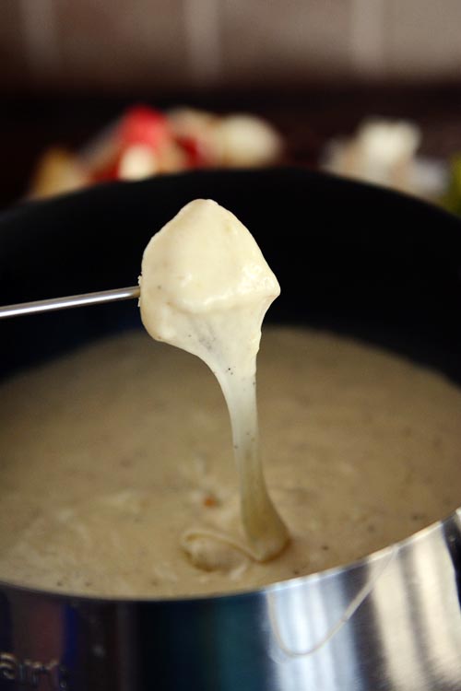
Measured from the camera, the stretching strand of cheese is 0.394 meters away.
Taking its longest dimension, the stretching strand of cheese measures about 0.090 meters.
